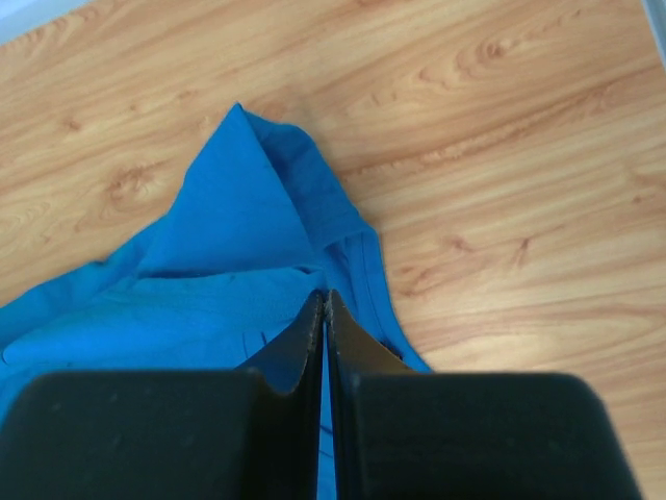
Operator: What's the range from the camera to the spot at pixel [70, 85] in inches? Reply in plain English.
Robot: Measured from the camera, the spot at pixel [70, 85] is 12.6in away.
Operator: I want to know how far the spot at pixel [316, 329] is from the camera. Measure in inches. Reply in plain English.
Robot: From the look of it, the spot at pixel [316, 329] is 4.3in from the camera.
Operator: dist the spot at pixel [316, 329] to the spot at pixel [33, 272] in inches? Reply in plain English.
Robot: The vector from the spot at pixel [316, 329] to the spot at pixel [33, 272] has a length of 12.6in.
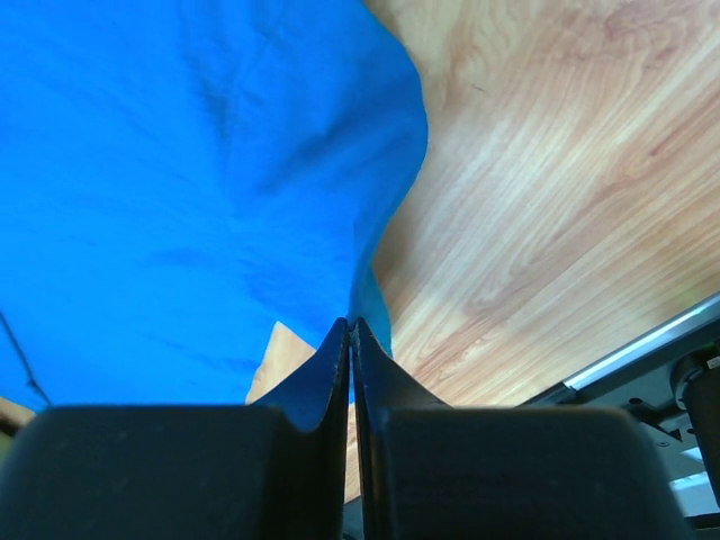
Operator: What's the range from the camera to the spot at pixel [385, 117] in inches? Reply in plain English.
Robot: Measured from the camera, the spot at pixel [385, 117] is 6.9in away.
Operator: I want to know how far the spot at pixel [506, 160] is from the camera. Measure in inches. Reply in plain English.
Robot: From the look of it, the spot at pixel [506, 160] is 6.9in from the camera.
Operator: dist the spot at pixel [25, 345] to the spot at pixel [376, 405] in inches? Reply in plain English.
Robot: The vector from the spot at pixel [25, 345] to the spot at pixel [376, 405] has a length of 18.9in.
